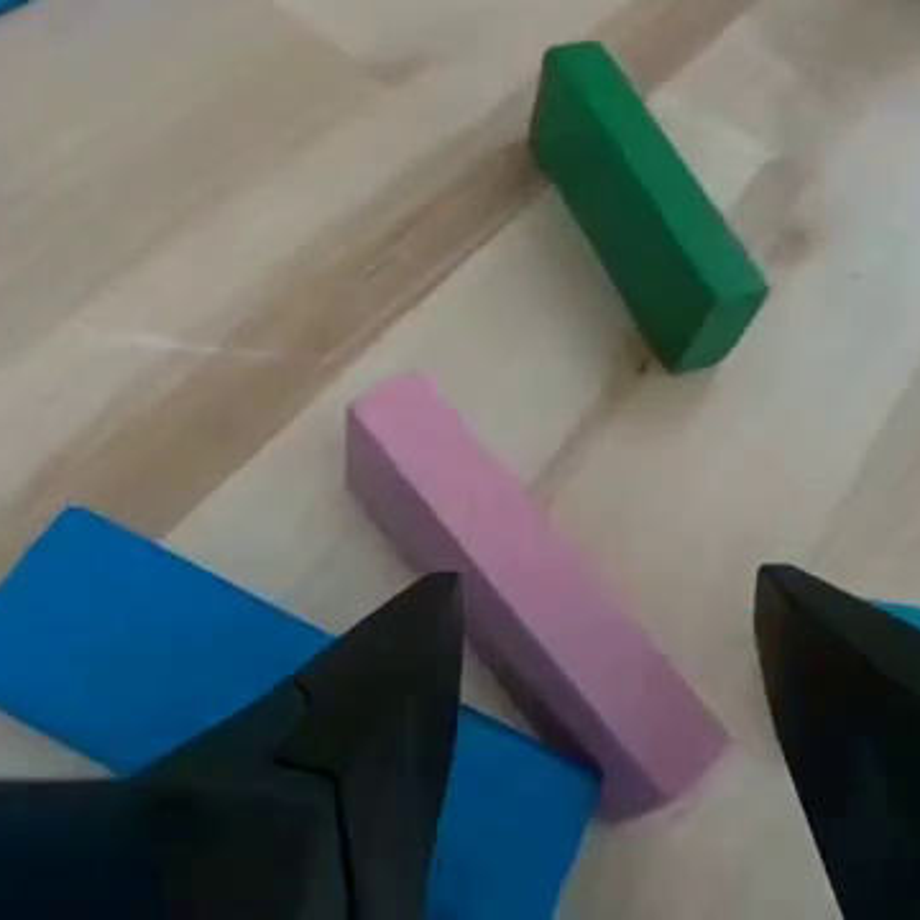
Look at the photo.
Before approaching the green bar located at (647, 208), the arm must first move 1 cm right and 4 cm up.
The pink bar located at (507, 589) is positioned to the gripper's left.
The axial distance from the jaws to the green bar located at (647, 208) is 8 cm.
